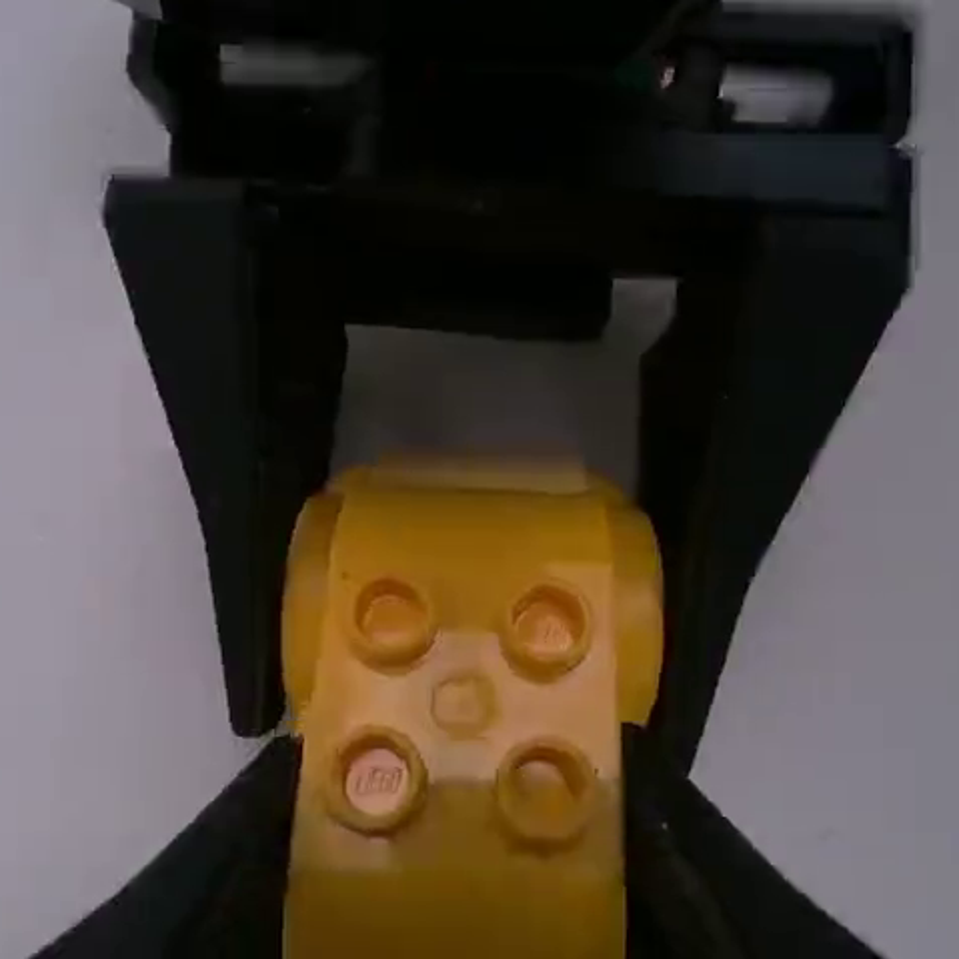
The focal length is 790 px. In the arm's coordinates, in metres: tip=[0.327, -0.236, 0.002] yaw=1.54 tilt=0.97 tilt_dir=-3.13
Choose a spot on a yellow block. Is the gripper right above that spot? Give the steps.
Yellow block: at (471, 609)
Where the gripper would land: (455, 771)
Gap right in the picture ≈ 0.003 m
Gap up in the picture ≈ 0.014 m
Picture right, in the arm's axes = (cos(yaw), sin(yaw)) = (cos(1.54), sin(1.54)) = (0.031, 1.000)
Picture up, in the arm's axes = (-sin(yaw), cos(yaw)) = (-1.000, 0.031)
Move = gap right * picture right + gap up * picture up = 0.003 * (0.031, 1.000) + 0.014 * (-1.000, 0.031) = (-0.014, 0.003) m
New position = tip + move = (0.327, -0.236) + (-0.014, 0.003) = (0.313, -0.233) m
Distance to move = sqrt((-0.014)^2 + 0.003^2) = 0.014 m
Lined up (within 0.02 m)? 0.014 < 0.02, so yes
